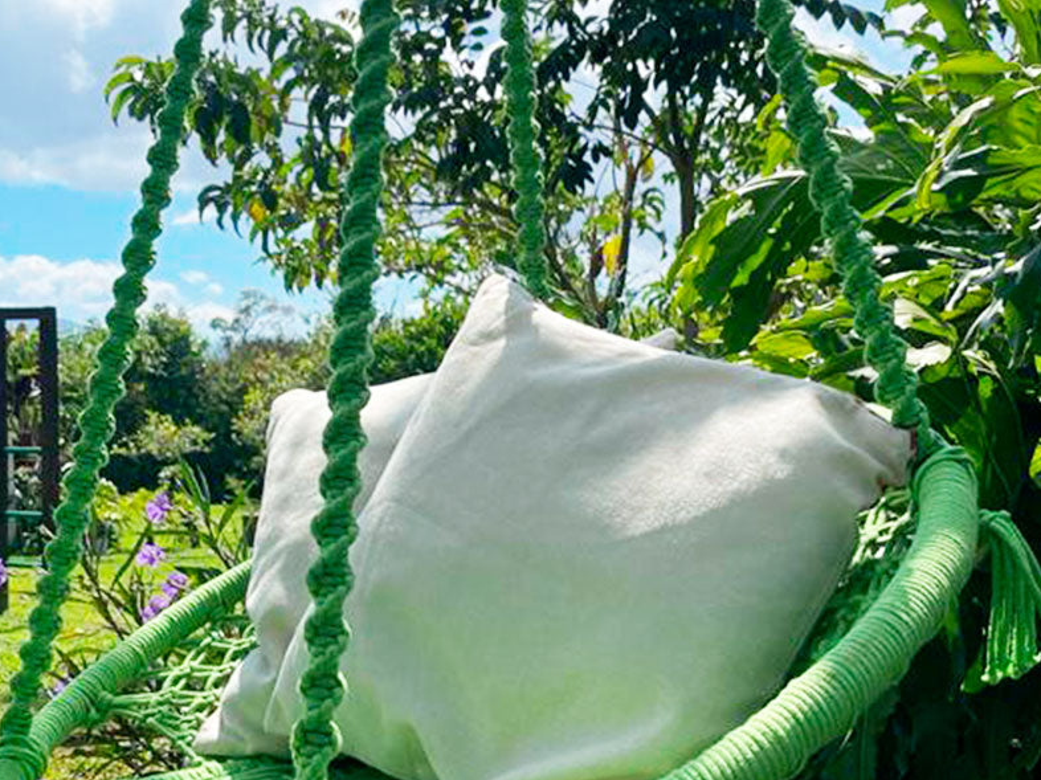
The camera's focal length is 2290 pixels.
From the lens, the surface at <778, 220> is about 2.01 metres away.
Depth-wise, of the flowering plant located at <143, 588> and the white throw pillow located at <558, 559>, the nearer is the white throw pillow.
The camera sees the surface at <722, 588> at a depth of 1.59 metres.
